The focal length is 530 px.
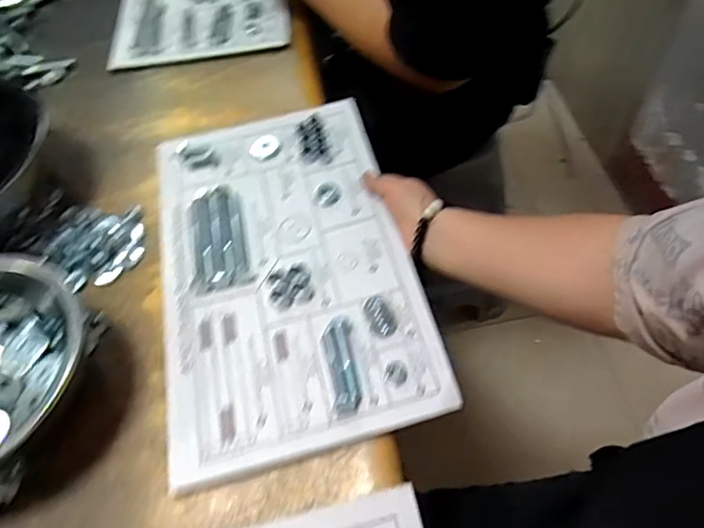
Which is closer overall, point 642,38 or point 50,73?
point 50,73

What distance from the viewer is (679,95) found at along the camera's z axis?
3.851ft

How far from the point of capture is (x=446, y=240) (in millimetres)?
462

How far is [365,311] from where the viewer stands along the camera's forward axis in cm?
46.5

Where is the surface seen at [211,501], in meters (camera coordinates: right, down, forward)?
(-0.103, 0.175, 0.398)

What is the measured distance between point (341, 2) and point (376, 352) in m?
0.417

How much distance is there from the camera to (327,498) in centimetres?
39.2

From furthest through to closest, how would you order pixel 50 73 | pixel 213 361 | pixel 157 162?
pixel 50 73, pixel 157 162, pixel 213 361

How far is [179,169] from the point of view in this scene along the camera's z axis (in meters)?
0.591

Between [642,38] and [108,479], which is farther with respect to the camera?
[642,38]

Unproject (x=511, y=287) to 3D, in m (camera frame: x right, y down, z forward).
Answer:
(0.134, 0.020, 0.435)

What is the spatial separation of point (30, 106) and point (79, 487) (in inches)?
15.12

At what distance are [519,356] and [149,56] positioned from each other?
2.969 ft

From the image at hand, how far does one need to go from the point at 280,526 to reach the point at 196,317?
0.637 ft

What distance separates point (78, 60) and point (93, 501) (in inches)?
22.28

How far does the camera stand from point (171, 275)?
507 mm

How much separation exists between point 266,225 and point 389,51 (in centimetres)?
23.8

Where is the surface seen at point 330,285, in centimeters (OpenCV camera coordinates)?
(-1.9, 2.0, 48.7)

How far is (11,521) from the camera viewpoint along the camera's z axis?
0.404 m

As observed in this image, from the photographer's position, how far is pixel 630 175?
1.454 m

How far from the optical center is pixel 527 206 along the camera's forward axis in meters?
1.557

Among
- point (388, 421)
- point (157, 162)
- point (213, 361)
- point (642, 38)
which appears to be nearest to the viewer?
point (388, 421)

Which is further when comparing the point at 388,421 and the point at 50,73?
the point at 50,73
